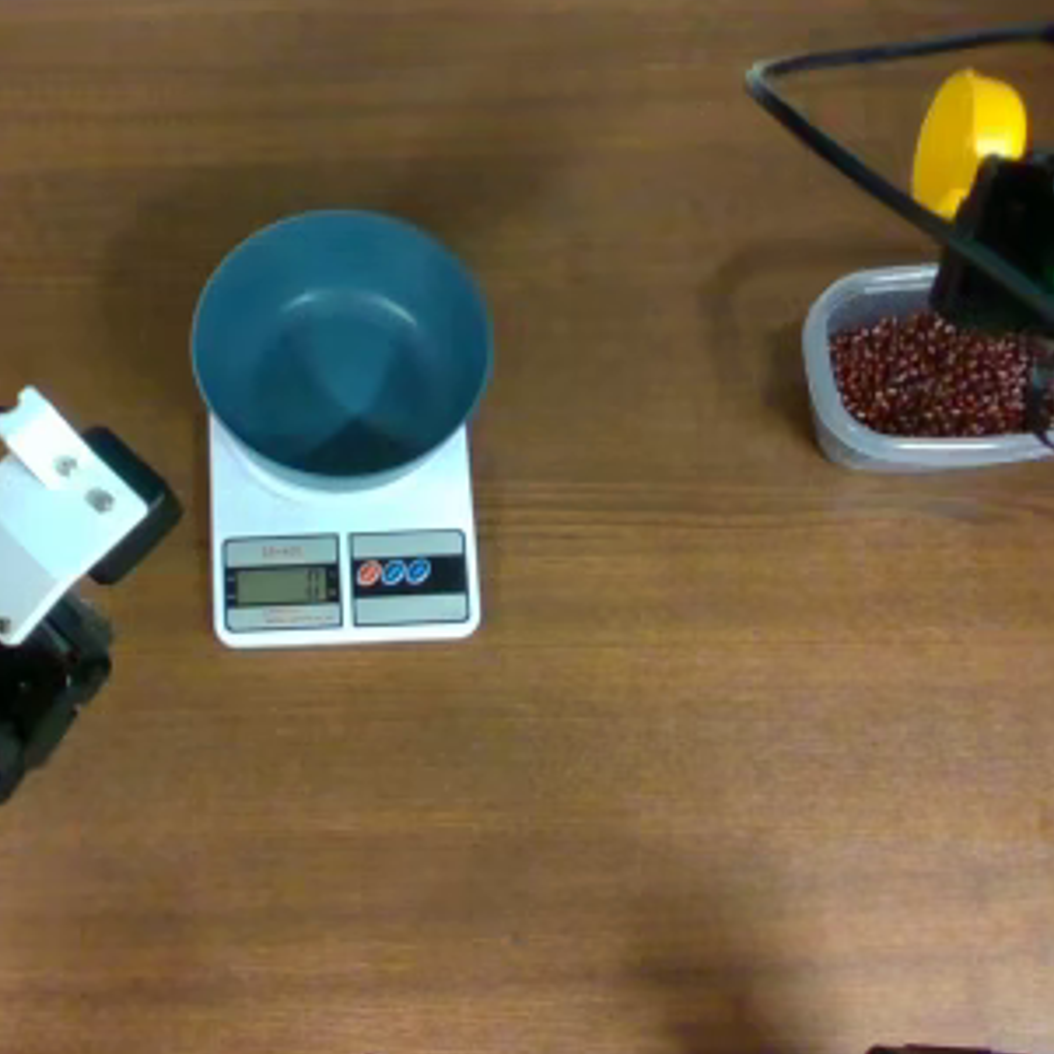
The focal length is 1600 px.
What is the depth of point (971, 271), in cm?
60.8
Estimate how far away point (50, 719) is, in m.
0.55
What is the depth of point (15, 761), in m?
0.55
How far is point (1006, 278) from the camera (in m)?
0.61
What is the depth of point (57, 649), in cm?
54.9
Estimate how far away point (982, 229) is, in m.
0.60
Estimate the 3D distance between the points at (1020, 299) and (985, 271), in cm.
1.9
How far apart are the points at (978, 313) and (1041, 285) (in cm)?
2.9
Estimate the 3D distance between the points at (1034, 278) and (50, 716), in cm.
39.4
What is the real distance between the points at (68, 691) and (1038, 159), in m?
0.42
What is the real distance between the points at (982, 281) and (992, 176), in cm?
4.1
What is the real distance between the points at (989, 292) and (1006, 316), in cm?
1.3
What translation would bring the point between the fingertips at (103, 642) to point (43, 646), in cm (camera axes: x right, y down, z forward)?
-0.7, -1.0, -10.8
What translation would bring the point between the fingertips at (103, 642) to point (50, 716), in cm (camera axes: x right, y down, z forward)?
-0.4, 1.4, -11.0
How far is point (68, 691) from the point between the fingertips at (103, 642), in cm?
11.3
